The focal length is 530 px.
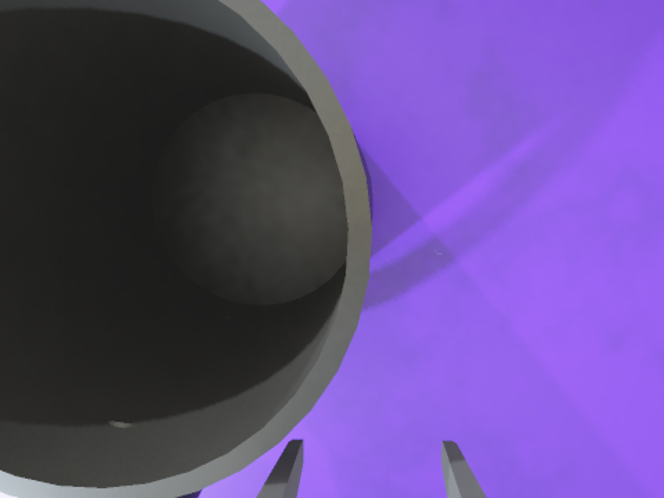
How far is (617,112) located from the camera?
16.4 cm

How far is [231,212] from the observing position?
17.4 cm

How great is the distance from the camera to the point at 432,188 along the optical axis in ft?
0.565

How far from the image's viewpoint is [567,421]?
17.9 cm

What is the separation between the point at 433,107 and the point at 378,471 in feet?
0.415

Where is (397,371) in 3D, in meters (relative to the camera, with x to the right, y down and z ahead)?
(0.023, 0.042, 0.181)

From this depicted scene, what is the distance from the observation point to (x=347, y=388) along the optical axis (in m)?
0.183

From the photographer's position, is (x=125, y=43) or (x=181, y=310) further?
(x=181, y=310)

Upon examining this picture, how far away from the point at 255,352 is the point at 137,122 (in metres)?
0.070

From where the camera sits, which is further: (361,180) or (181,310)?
(181,310)

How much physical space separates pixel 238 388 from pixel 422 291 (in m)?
0.090

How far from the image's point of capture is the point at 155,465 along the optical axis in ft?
0.257

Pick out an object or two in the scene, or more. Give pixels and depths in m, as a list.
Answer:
- mug [133,242]: 0.158 m

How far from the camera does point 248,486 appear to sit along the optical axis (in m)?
0.191

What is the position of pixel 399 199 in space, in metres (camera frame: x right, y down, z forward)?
(0.022, -0.016, 0.174)

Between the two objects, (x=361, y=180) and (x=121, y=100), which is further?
(x=121, y=100)

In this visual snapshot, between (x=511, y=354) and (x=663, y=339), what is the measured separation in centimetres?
5.2

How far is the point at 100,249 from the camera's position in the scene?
140 mm
